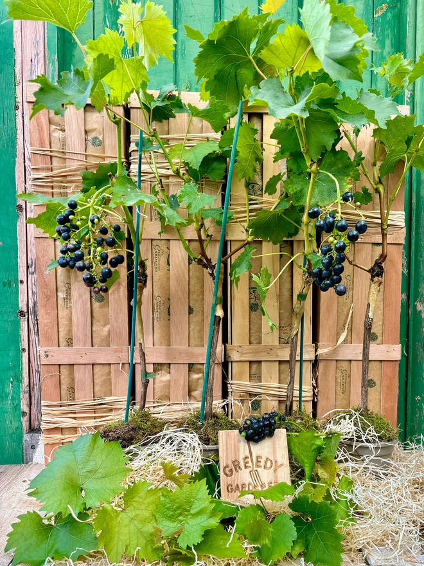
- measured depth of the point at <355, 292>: 29.0 inches
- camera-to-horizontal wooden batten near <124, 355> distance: 28.4 inches
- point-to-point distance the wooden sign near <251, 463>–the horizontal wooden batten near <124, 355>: 10.6 inches
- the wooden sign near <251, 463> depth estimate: 22.6 inches
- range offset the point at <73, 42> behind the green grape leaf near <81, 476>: 9.9 inches
